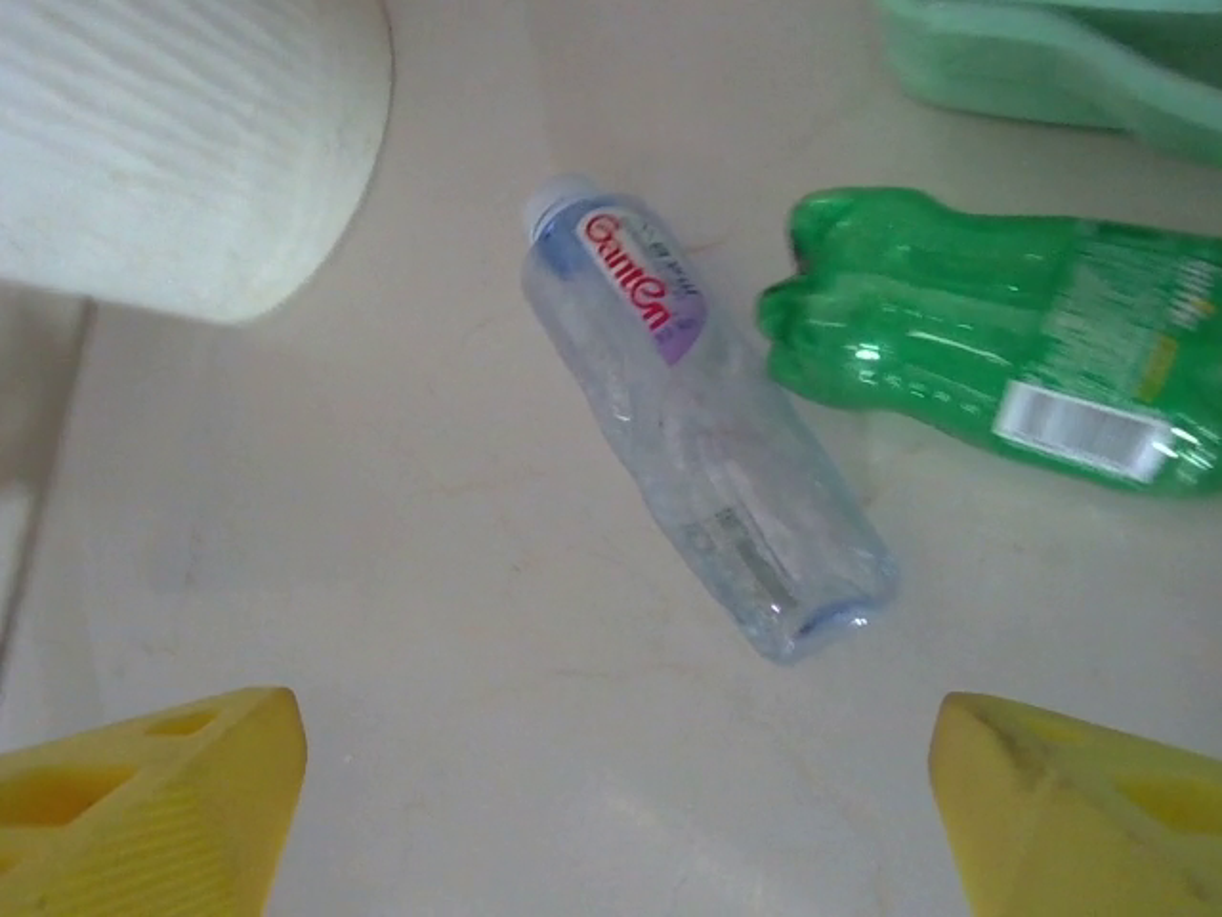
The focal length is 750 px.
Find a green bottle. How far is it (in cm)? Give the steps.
Position in the image: (1054, 342)
Opposite edges: (982, 445), (1018, 217)
Apparent size = √((1018 - 982)² + (445 - 217)²) = 231 px
Real size ≈ 5.4 cm
Distance from the camera = focal length × real size / apparent size = 750 × 5.4 / 231 = 17.5 cm
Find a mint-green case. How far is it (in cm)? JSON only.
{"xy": [1127, 65], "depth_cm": 16.3}
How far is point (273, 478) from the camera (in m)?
0.399
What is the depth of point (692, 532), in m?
0.215
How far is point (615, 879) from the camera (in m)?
0.267
